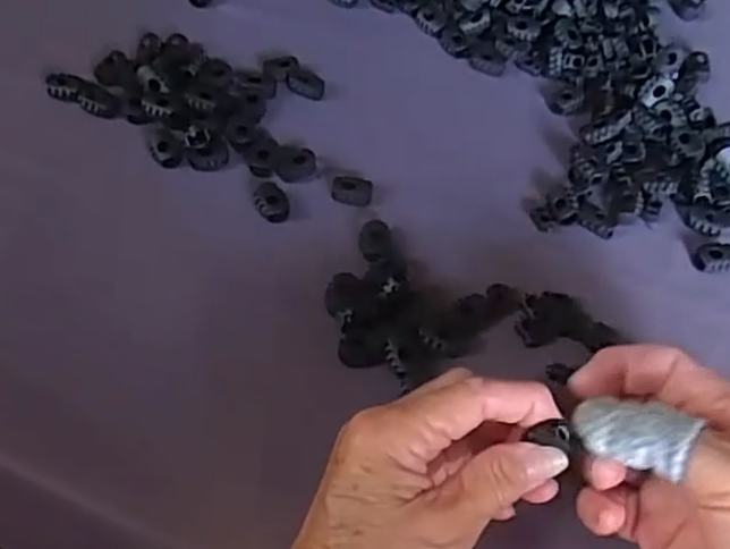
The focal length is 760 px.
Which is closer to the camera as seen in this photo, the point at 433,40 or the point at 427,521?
the point at 427,521

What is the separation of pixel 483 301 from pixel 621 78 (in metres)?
0.188

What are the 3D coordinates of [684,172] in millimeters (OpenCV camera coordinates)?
(181, -57, 429)

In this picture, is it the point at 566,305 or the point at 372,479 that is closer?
the point at 372,479

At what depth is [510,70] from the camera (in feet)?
1.603

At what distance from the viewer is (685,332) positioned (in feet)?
1.255

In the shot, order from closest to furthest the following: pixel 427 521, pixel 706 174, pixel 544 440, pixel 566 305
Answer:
pixel 427 521, pixel 544 440, pixel 566 305, pixel 706 174

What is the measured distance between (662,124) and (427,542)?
309 mm

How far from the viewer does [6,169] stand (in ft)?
1.358

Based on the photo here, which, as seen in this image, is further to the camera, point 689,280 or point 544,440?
point 689,280

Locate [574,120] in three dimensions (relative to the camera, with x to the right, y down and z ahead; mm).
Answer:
(128, -94, 465)

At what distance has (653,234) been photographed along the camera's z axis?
42.2 cm

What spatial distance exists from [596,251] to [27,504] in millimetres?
317

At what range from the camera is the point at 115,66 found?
1.525 ft

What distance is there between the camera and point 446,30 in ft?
1.642

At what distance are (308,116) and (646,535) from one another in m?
0.291

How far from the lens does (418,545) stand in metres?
0.258

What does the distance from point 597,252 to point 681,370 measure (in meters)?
0.116

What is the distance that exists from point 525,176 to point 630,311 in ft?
0.344

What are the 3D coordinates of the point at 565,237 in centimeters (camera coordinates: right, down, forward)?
(10.9, -2.0, 41.2)

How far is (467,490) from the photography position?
276mm

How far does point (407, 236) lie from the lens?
41.0cm

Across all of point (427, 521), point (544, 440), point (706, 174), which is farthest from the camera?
point (706, 174)
